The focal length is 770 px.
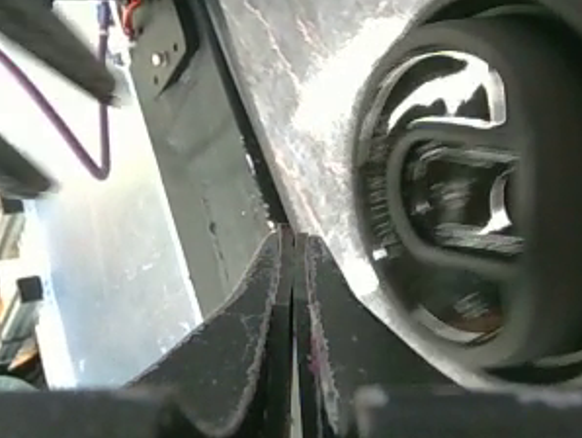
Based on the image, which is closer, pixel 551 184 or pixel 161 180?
pixel 551 184

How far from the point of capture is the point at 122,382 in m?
0.685

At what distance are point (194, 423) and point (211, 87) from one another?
0.434m

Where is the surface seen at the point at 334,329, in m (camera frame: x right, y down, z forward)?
(0.006, 0.014, 0.097)

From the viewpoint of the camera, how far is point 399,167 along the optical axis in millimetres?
165

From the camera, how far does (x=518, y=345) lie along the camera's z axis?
0.141m

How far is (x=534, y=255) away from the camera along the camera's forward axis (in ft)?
0.427

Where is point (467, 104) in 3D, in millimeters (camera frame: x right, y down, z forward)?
(33, -22, 143)

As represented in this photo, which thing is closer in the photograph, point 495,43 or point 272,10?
point 495,43

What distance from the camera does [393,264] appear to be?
0.175 m

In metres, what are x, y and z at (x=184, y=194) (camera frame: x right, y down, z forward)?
(-0.071, -0.017, 0.515)

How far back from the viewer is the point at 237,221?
1.510 ft

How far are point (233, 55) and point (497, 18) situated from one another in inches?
12.66

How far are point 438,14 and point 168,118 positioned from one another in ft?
1.224

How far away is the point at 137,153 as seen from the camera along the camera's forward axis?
1.907ft

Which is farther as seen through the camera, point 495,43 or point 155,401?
point 495,43

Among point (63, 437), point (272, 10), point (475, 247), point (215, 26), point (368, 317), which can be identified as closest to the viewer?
point (63, 437)

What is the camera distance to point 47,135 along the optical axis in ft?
2.585

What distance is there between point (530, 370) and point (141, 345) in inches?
20.06

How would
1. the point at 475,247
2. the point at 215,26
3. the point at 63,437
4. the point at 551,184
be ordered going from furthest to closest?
the point at 215,26
the point at 475,247
the point at 551,184
the point at 63,437

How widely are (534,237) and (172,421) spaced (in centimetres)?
10.5

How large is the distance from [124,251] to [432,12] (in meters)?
0.504

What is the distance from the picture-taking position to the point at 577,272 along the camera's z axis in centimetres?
13.2
